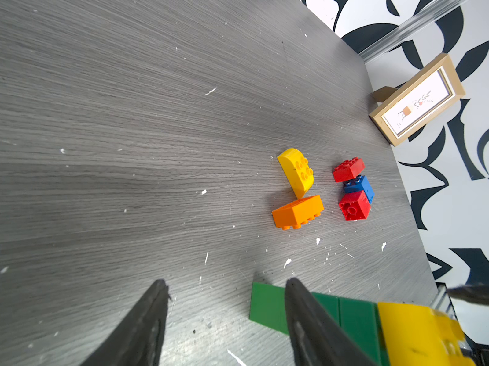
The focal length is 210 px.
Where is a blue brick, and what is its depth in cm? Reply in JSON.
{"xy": [357, 184], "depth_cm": 36.0}
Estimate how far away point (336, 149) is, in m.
0.404
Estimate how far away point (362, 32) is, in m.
0.673
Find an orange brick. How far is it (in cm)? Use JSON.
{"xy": [298, 212], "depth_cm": 22.9}
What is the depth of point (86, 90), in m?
0.164
